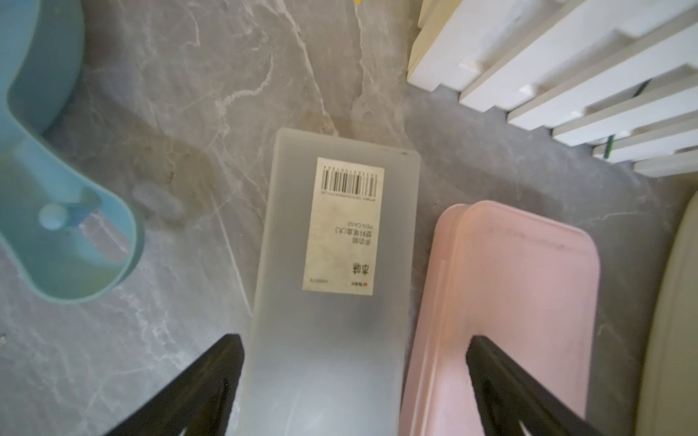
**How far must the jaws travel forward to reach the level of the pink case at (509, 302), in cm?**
2.6cm

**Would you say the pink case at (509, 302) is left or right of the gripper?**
right

